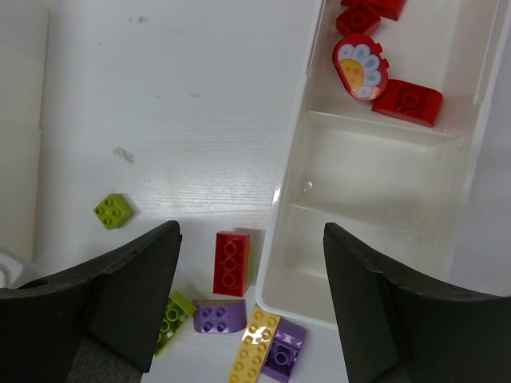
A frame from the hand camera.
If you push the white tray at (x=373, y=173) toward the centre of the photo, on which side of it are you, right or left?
Right
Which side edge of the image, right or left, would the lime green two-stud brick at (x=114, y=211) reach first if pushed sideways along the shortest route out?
Left
